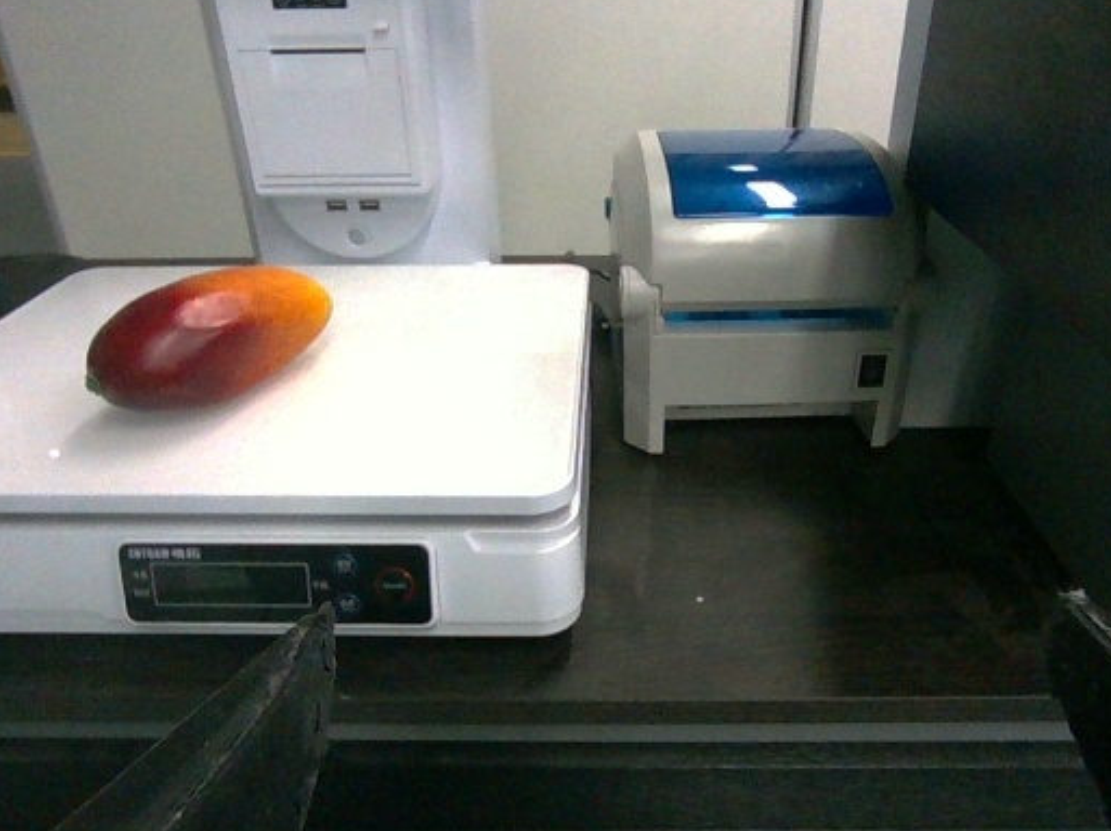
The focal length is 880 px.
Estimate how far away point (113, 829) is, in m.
0.069
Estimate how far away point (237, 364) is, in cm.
40.4
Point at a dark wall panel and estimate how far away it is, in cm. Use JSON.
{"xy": [1105, 228], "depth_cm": 29.6}
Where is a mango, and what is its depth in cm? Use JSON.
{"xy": [206, 332], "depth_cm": 39.1}
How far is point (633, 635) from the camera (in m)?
0.416
